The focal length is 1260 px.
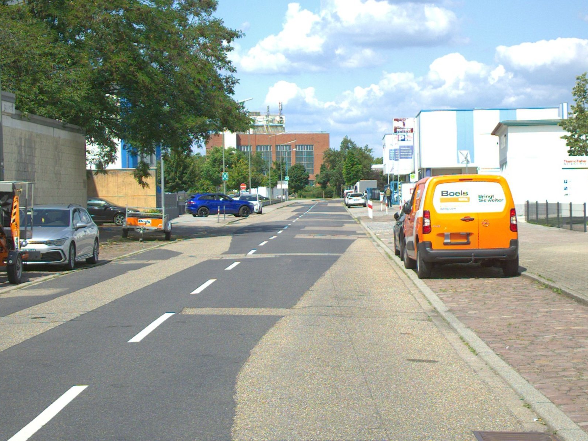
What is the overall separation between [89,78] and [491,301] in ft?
92.8

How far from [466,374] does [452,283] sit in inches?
390

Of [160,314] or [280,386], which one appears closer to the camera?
[280,386]

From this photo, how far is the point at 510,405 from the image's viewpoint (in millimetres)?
9909

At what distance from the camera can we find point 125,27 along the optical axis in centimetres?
4345

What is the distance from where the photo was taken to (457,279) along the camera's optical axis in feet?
73.1

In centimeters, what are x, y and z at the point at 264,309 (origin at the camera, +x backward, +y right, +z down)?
(-1709, -41, 120)

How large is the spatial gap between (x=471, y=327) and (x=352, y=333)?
5.67ft

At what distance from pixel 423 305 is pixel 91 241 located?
40.6ft

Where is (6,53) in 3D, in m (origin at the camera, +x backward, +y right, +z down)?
(-39.78, -9.08, -5.26)

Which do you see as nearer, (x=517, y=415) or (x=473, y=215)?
(x=517, y=415)

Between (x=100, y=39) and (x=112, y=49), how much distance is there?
2.40 feet

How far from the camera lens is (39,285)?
2337cm

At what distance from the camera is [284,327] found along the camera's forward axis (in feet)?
49.0

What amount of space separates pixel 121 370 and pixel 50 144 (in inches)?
1171

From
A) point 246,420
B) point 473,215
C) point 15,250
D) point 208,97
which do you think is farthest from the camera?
point 208,97

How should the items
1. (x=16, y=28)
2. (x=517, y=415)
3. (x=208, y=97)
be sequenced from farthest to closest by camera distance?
1. (x=208, y=97)
2. (x=16, y=28)
3. (x=517, y=415)

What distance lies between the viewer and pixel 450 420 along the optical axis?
9.12m

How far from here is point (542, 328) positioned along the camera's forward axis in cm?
1459

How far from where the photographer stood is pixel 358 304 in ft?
58.5

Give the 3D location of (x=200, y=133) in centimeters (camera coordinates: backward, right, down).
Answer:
(-4593, -340, -316)

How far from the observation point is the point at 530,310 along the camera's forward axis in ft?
54.9

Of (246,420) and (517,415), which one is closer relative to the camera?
(246,420)
